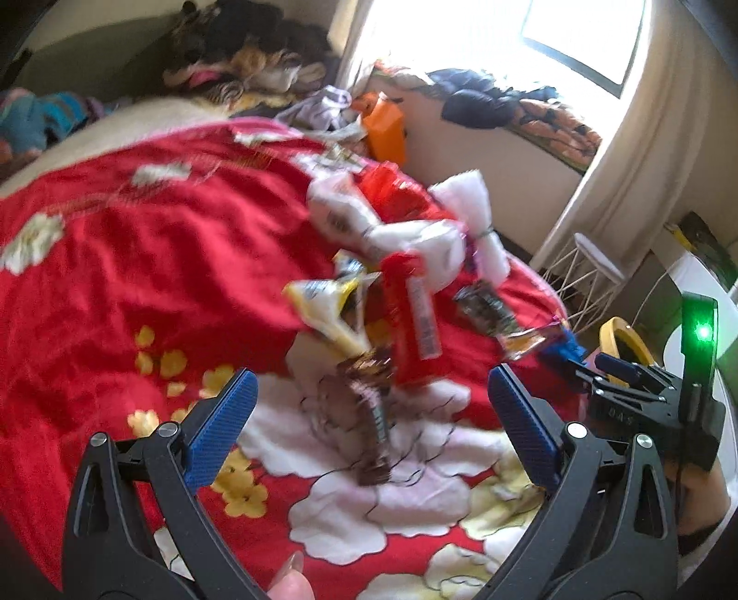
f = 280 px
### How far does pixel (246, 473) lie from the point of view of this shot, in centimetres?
12.0 cm

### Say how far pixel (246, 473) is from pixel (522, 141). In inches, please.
63.9 in

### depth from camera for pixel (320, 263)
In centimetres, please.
25.3 cm

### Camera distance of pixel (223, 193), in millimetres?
303 mm

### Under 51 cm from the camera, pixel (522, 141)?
no

